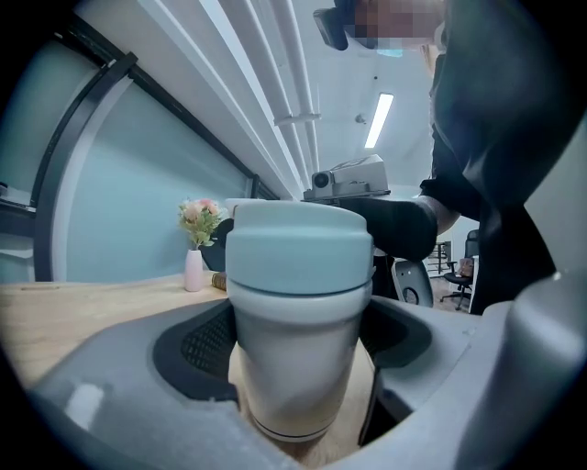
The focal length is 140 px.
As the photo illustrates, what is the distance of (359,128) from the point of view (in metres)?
2.320

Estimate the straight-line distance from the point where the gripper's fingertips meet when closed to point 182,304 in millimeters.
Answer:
341

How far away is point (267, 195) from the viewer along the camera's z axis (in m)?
2.175

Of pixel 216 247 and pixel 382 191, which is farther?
pixel 216 247

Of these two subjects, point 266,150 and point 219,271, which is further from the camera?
point 266,150

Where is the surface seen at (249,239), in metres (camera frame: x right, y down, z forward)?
(-0.017, 0.002, 0.049)

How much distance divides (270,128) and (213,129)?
0.550 metres

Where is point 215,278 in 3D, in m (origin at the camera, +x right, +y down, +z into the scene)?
(-0.270, 0.153, 0.416)

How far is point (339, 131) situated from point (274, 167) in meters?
1.952

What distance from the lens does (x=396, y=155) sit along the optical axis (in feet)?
9.722

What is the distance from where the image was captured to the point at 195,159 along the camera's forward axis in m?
0.884

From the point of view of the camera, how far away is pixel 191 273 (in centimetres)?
34.4

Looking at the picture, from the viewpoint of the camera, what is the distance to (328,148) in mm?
3034

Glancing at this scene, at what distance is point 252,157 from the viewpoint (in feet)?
4.310

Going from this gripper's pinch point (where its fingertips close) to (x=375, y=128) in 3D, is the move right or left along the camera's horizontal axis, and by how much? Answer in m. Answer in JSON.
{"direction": "right", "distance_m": 1.284}

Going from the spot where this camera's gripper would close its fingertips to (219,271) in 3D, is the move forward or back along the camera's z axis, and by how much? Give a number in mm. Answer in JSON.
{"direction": "forward", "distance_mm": 586}

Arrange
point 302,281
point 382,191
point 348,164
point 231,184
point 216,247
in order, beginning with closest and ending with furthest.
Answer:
point 302,281
point 382,191
point 348,164
point 216,247
point 231,184

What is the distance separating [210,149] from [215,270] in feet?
3.499

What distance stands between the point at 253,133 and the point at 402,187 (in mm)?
3671

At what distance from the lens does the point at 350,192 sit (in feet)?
0.474

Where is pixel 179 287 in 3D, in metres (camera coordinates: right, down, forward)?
(-0.376, 0.176, 0.351)

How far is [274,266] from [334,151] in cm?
381.5

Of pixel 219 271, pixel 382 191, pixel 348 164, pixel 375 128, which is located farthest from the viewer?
pixel 375 128

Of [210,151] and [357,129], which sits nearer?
[210,151]

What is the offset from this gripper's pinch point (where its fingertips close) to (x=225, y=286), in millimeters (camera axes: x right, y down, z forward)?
(-236, 119, 290)

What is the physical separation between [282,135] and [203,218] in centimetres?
132.9

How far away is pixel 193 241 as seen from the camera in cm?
37.4
